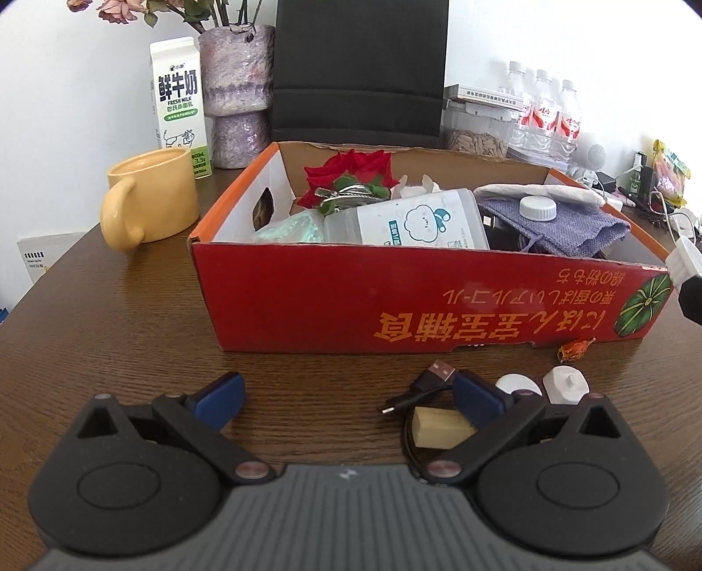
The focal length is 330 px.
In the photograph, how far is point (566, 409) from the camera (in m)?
0.081

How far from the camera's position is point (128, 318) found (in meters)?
0.196

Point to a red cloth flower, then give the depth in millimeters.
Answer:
[352, 170], 175 millimeters

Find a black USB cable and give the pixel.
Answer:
(421, 386)

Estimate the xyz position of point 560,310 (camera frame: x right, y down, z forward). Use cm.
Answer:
(12.3, 1.0, 16.2)

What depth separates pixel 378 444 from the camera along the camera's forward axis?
0.450 feet

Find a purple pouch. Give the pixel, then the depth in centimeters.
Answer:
[566,226], 19.2 centimeters

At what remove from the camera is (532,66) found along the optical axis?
44.5 cm

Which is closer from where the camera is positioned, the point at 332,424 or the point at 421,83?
the point at 332,424

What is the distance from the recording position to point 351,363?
17.5cm

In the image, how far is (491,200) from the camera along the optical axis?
0.244 metres

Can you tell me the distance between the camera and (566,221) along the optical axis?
0.197m

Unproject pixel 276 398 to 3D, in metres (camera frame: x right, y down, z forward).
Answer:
(-0.036, 0.053, 0.156)

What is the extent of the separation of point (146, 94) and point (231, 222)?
57.7cm

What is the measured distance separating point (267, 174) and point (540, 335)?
9.59 inches

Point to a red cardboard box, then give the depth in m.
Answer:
(342, 294), 0.149 m

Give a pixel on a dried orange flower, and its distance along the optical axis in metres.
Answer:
(574, 349), 0.170 metres

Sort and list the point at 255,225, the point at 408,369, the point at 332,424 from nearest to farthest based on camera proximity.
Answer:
1. the point at 332,424
2. the point at 408,369
3. the point at 255,225

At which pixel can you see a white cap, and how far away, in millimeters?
(537, 207), 202 millimeters

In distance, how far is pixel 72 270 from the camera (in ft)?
0.801

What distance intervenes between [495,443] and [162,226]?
0.324 meters

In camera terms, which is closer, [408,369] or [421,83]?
[408,369]

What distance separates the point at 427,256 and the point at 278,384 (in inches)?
3.85
